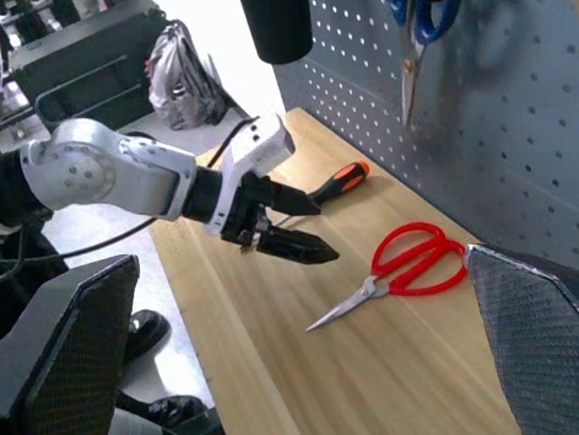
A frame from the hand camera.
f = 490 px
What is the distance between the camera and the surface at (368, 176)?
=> 23.4 inches
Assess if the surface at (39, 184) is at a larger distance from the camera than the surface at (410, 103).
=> No
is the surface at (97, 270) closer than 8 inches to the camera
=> Yes
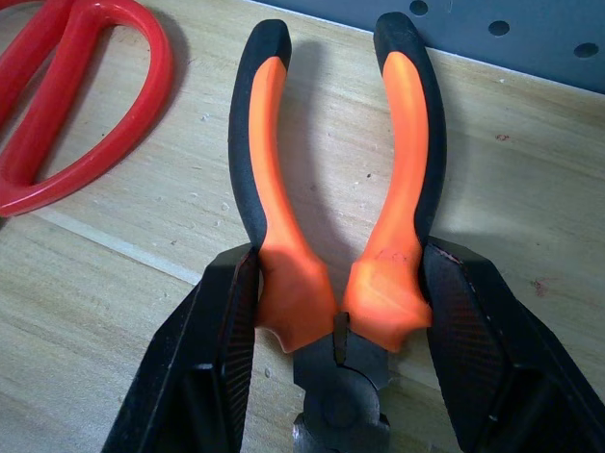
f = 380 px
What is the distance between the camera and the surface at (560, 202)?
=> 4.2 inches
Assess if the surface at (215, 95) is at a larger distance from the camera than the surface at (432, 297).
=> Yes
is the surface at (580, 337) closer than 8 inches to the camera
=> Yes
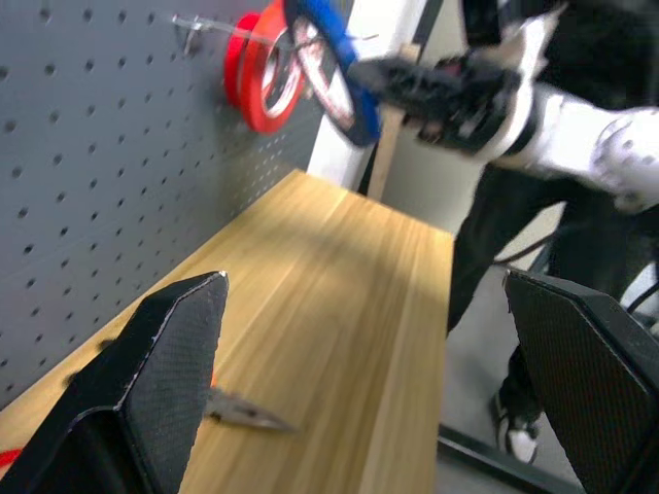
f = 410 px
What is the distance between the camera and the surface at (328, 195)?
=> 24.5 inches
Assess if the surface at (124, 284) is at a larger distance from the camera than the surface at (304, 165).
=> No
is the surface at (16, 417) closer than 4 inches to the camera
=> No
